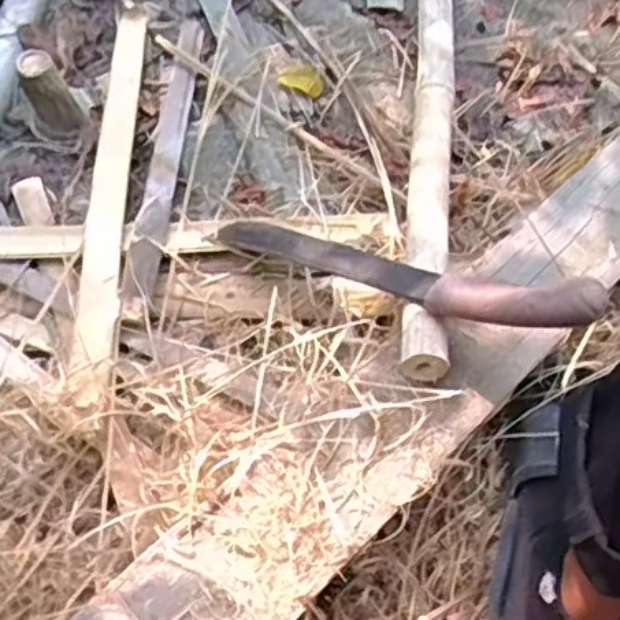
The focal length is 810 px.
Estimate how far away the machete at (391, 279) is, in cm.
67.9
